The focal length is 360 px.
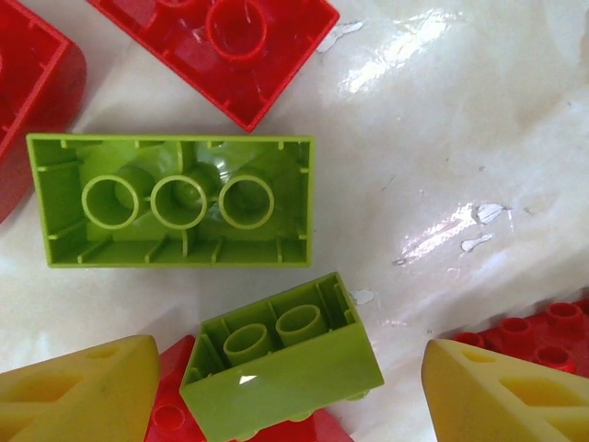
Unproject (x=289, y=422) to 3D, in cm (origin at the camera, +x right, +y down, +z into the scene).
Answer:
(0.0, 6.1, 11.1)

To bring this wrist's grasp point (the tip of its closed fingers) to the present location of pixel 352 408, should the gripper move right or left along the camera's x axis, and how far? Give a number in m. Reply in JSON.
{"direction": "right", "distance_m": 0.022}

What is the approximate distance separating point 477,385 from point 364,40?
0.09 meters

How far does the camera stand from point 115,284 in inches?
4.43

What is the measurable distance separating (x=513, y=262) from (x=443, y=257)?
0.079 feet

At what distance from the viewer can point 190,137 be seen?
0.08 m

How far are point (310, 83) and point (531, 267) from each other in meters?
0.09

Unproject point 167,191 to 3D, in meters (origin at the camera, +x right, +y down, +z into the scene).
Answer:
(-0.031, -0.008, 0.093)

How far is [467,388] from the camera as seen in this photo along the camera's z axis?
0.238 ft

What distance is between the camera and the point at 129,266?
0.290 ft

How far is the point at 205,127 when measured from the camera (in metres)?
0.10

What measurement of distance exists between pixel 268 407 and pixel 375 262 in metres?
0.05

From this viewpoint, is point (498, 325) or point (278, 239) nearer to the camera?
point (278, 239)

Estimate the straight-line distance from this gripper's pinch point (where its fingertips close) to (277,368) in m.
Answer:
0.006

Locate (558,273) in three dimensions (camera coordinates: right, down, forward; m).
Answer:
(0.090, 0.017, 0.119)

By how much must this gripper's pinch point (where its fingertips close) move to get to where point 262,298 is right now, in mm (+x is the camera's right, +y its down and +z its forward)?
(-9, -10, 23)

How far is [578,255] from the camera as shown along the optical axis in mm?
118

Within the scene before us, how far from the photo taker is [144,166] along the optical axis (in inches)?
3.91

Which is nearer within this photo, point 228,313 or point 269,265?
point 269,265

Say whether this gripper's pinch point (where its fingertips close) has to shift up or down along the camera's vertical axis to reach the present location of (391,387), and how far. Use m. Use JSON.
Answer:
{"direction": "down", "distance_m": 0.023}

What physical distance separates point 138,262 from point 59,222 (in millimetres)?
22

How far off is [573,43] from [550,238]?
5.8 cm

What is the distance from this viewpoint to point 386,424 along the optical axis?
0.432 feet

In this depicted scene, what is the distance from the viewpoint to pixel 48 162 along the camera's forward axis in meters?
0.08
